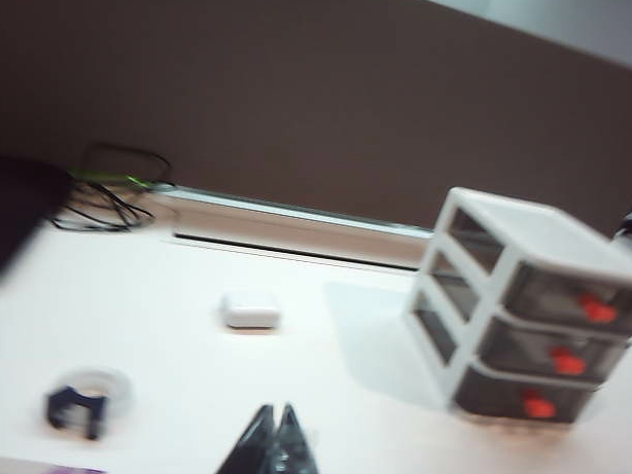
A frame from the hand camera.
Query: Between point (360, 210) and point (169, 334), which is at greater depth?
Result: Point (360, 210)
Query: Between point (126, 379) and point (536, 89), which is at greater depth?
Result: Point (536, 89)
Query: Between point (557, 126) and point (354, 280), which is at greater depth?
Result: Point (557, 126)
